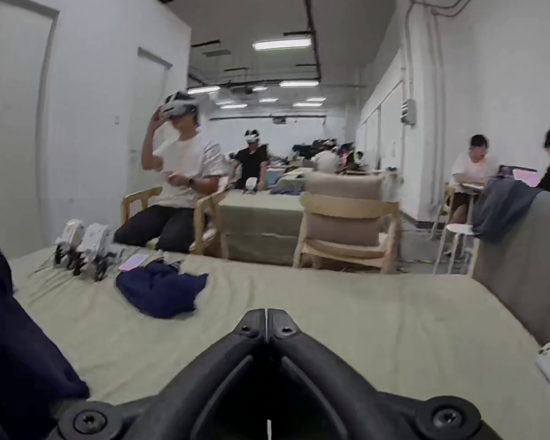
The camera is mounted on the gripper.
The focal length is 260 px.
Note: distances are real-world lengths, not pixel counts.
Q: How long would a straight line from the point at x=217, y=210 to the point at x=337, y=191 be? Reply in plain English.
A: Straight-line distance, the point at x=217, y=210 to the point at x=337, y=191: 68.0 centimetres.
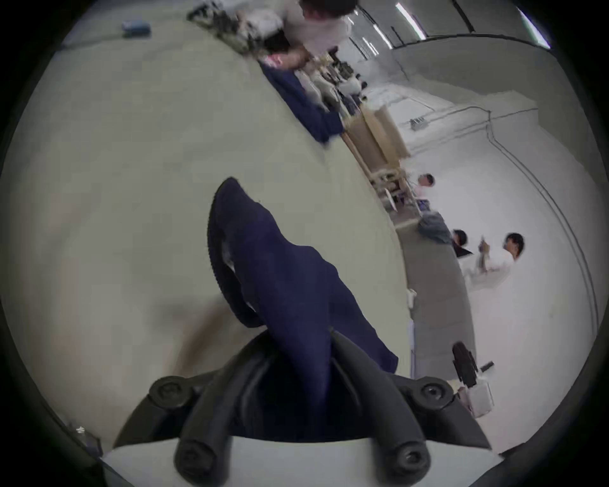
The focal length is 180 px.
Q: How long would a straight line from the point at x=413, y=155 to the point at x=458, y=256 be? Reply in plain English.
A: Straight-line distance, the point at x=413, y=155 to the point at x=458, y=256: 264.4 centimetres.
